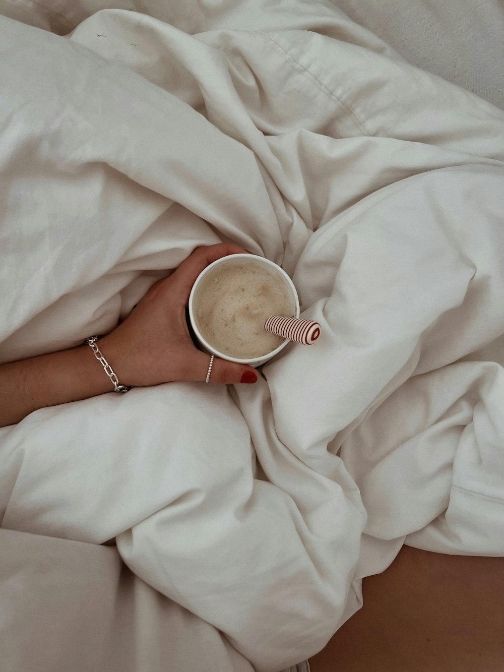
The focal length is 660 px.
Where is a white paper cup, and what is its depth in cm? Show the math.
Location: (233, 260)
Edge pixels: (223, 359), (260, 256)
Apparent size = √((260 − 223)² + (359 − 256)²) = 109 px
True size ≈ 8.8 cm
Depth = focal length × true size ÷ apparent size = 660 × 8.8 ÷ 109 = 53.3 cm
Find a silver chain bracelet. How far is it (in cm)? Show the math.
Location: (106, 365)
Edge pixels: (88, 338), (124, 391)
Apparent size = √((124 − 88)² + (391 − 338)²) = 64 px
True size ≈ 5.3 cm
Depth = focal length × true size ÷ apparent size = 660 × 5.3 ÷ 64 = 54.7 cm
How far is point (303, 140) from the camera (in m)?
0.567
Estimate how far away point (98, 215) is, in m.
0.503
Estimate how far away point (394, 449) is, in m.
0.580
